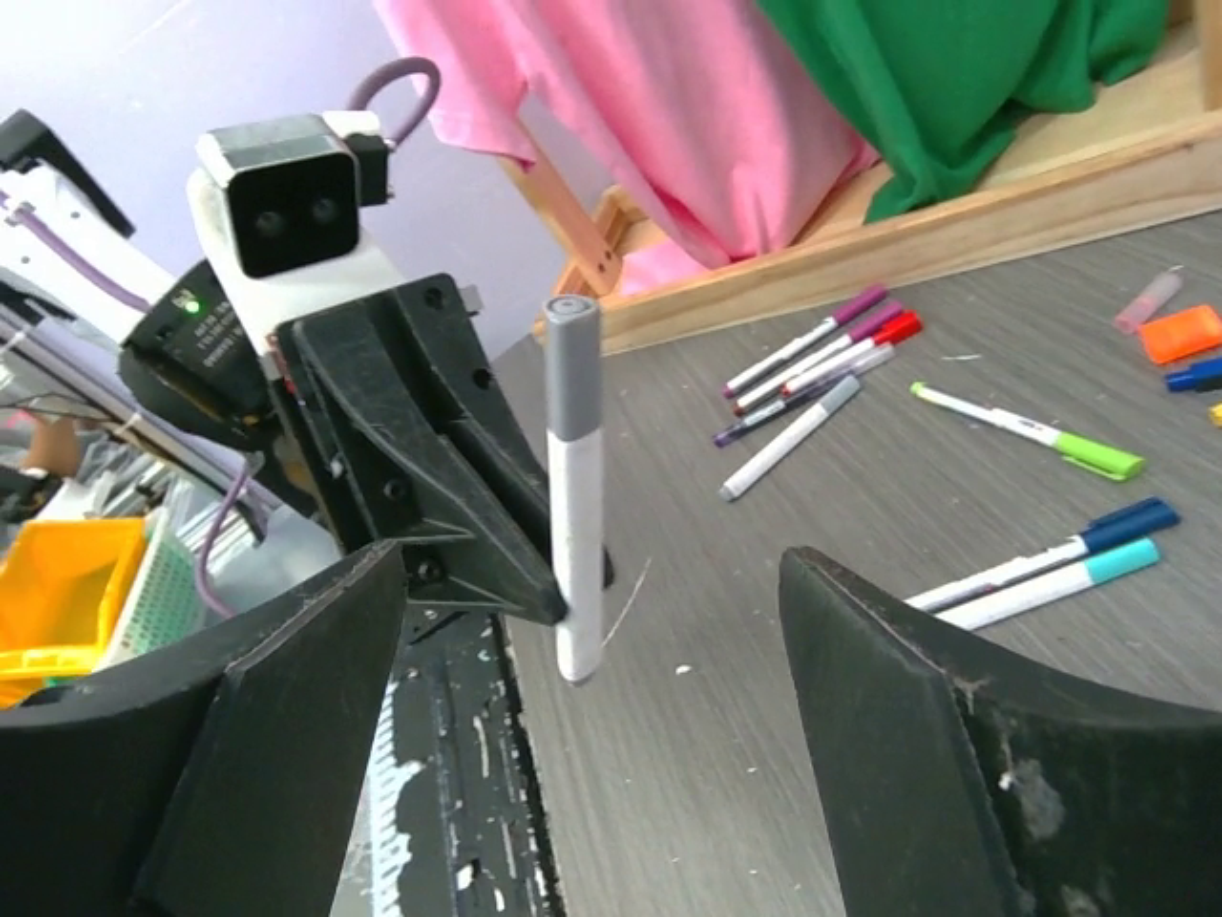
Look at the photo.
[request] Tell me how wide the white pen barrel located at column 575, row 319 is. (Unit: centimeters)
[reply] Around 1.2 centimeters across.
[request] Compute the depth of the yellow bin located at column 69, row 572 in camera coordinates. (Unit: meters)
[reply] Looks like 0.842 meters.
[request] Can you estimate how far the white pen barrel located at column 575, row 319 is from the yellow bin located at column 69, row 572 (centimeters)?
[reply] It comes to 92.3 centimeters.
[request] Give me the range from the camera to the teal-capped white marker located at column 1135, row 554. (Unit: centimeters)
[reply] I'd estimate 34.7 centimeters.
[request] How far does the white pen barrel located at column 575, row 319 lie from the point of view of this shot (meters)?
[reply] Roughly 0.154 meters from the viewpoint.
